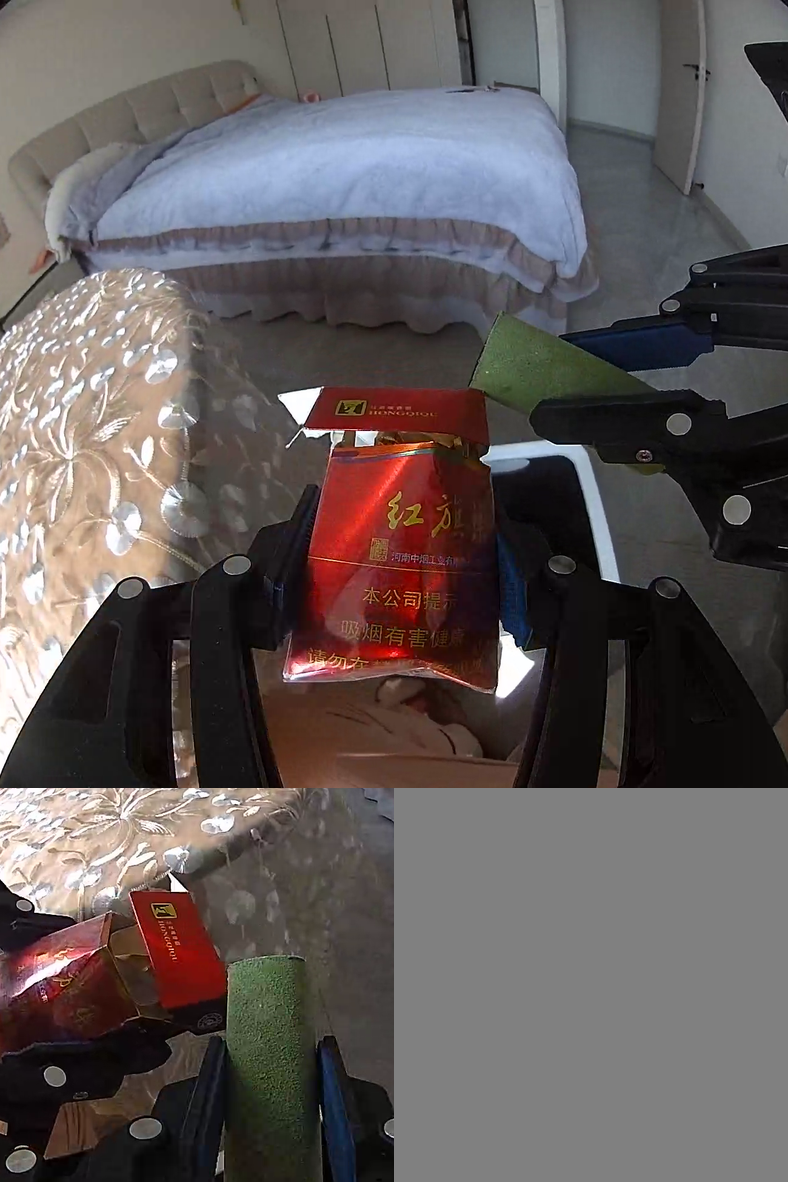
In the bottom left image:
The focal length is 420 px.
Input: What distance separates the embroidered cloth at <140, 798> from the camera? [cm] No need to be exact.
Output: Around 33 centimeters.
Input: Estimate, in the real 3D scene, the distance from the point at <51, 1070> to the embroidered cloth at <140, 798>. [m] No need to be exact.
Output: About 0.28 meters apart.
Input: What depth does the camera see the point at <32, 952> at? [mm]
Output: Its depth is about 145 millimeters.
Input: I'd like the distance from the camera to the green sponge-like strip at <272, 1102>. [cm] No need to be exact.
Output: Its depth is about 10 centimeters.
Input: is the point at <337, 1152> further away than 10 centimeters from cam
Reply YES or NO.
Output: NO
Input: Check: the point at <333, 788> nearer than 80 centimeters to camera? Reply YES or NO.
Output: YES
